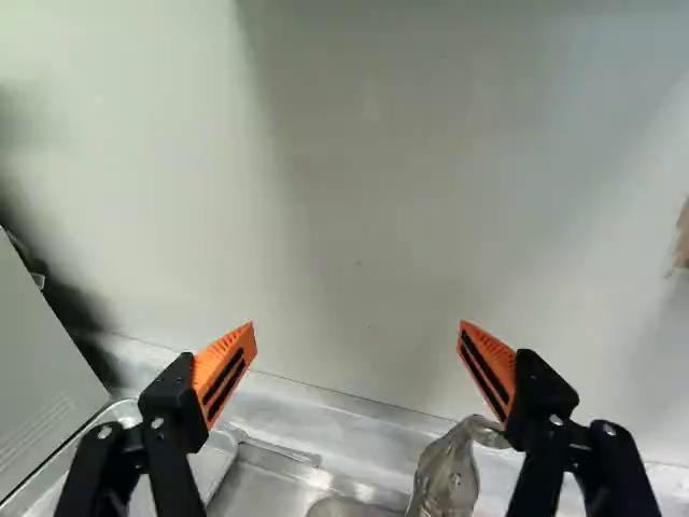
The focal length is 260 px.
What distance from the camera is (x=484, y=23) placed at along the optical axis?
0.152 m

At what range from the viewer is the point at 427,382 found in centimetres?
30.5

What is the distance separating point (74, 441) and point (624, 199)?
26.84 inches

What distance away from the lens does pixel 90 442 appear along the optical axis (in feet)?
0.309

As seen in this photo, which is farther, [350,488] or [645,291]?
[350,488]

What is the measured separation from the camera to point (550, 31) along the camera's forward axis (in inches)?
5.68

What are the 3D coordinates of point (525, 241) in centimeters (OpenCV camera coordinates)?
(13.6, -2.1, 20.3)

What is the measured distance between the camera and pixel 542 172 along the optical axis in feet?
0.586

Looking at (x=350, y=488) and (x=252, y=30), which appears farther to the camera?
(x=350, y=488)

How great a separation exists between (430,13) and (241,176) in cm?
18.6

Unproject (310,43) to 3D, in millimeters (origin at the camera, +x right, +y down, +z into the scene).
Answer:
(-30, -157, 178)

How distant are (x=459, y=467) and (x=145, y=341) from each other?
18.93 inches

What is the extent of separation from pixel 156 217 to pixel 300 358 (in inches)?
9.36

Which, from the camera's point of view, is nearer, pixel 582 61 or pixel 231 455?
pixel 582 61

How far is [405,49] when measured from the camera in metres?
0.167

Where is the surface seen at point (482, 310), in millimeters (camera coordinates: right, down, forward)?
(121, 39, 241)

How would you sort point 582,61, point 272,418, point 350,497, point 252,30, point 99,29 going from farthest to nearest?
point 272,418 > point 350,497 > point 99,29 > point 252,30 > point 582,61

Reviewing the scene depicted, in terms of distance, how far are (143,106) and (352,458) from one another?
0.476 m

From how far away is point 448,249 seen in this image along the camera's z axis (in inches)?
8.71

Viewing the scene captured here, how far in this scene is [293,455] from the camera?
37.1 centimetres

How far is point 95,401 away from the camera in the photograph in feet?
1.243

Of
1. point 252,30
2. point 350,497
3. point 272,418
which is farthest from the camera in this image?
point 272,418
